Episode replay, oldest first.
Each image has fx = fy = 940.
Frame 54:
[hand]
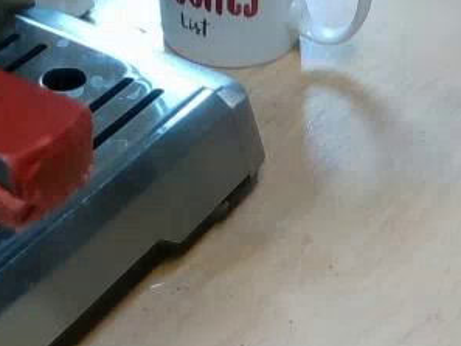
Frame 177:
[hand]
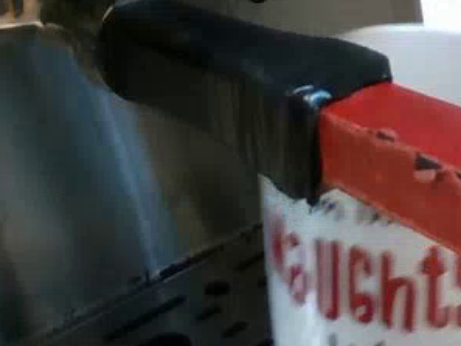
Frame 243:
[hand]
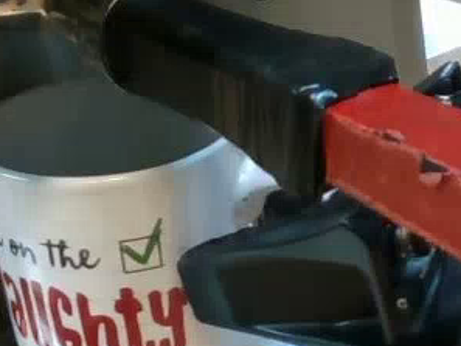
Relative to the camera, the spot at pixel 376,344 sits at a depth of 8.7 inches.
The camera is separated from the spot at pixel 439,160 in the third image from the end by 18.8 inches.
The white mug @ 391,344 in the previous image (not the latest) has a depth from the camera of 9.8 inches.
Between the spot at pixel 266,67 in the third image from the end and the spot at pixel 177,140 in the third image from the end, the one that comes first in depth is the spot at pixel 177,140 in the third image from the end.
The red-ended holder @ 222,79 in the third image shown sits 8.0 inches from the camera.
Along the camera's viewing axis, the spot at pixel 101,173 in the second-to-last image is 14.0 inches out.
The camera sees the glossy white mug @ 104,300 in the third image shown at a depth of 11.2 inches.
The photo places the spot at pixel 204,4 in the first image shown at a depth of 20.5 inches.
